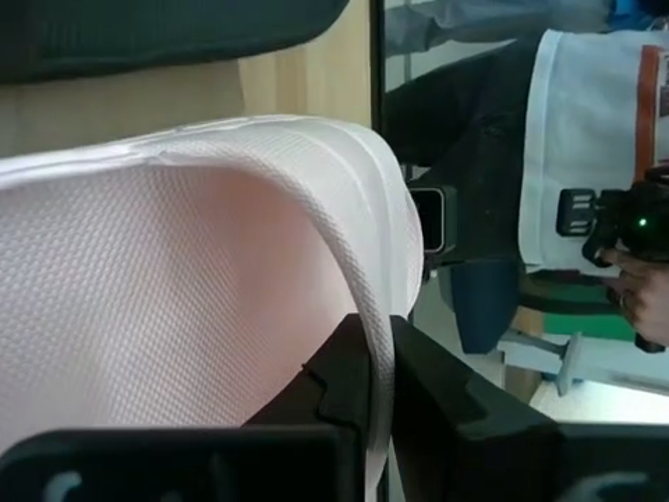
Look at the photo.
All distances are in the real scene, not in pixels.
Q1. distance the spot at (365, 317) and the spot at (475, 374)
A1. 0.8 in.

Q2. Hey, which is nearer the camera, the spot at (397, 367) or the spot at (471, 333)?
A2. The spot at (397, 367).

Q3. What's the depth to the spot at (383, 368)?
A3. 3.2 in.

